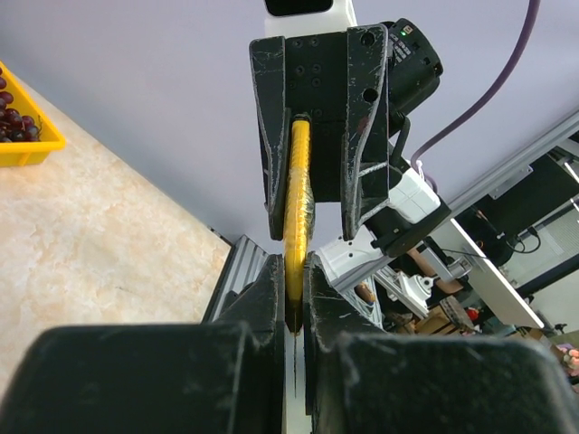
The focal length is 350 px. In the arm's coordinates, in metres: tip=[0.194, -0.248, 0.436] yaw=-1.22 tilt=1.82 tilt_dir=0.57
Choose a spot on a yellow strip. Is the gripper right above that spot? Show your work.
Yellow strip: at (297, 199)
Where the gripper would land: below the picture
Error right in the picture ≈ -0.016 m
Error up in the picture ≈ 0.012 m
Picture right, in the arm's axes = (cos(yaw), sin(yaw)) = (cos(-1.22), sin(-1.22)) = (0.344, -0.939)
Picture up, in the arm's axes = (-sin(yaw), cos(yaw)) = (0.939, 0.344)
Move = error right · picture right + error up · picture up = -0.016 · (0.344, -0.939) + 0.012 · (0.939, 0.344) = (0.006, 0.019) m
Goal = tip + move = (0.194, -0.248) + (0.006, 0.019) = (0.200, -0.229) m
Distance to move = √(0.006² + 0.019²) = 0.01992 m
Lined up (within 0.02 m)? 0.01992 < 0.02, so yes
